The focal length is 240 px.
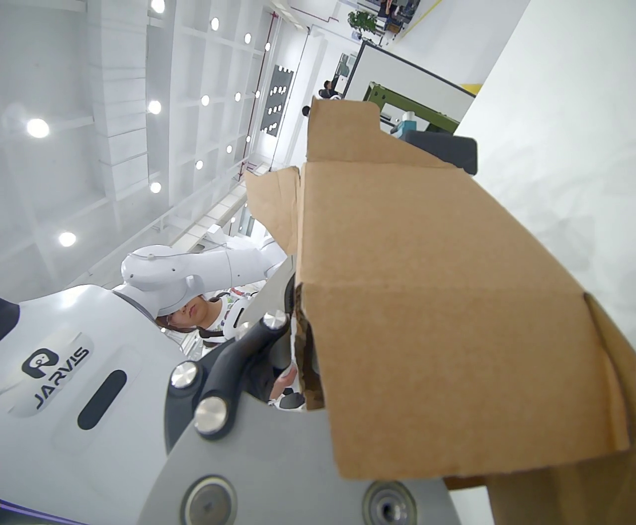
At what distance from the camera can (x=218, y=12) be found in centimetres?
438.6

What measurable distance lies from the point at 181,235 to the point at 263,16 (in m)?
5.849

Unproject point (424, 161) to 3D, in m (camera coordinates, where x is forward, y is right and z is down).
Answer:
(0.128, 0.063, -0.049)

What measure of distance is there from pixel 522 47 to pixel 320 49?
7.090 m

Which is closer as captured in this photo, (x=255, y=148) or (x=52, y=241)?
(x=52, y=241)

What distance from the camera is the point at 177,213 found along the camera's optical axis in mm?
5423

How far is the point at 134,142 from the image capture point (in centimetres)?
423.4

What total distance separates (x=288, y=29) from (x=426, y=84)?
6.747m

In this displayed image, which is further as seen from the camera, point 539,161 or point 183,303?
point 183,303

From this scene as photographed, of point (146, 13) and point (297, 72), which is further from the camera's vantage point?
point (297, 72)

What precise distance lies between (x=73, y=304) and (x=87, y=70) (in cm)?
501.6

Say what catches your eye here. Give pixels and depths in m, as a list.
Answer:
- carton wall (422, 309): 0.058 m

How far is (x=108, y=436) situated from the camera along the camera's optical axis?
24.5 cm

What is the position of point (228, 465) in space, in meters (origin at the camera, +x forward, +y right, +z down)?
(0.049, -0.018, 0.048)

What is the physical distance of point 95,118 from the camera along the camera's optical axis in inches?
143.59

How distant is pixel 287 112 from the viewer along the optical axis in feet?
20.746

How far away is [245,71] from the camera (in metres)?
5.735

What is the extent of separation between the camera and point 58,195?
3.454 meters
